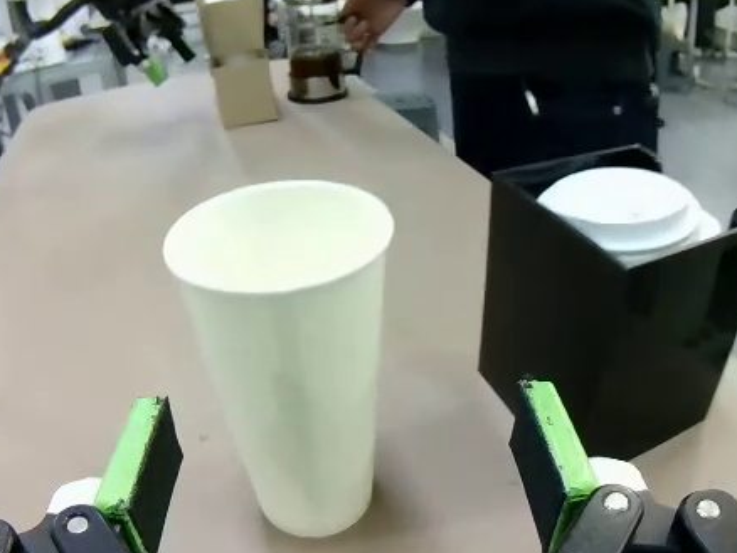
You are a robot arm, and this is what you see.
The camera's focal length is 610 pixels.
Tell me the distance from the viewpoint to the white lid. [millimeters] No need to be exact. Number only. 271
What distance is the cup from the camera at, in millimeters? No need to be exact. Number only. 209
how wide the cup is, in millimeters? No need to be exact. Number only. 73
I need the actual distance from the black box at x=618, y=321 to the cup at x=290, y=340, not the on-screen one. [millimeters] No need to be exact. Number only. 143
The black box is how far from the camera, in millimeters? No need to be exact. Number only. 245
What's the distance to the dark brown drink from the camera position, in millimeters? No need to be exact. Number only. 934
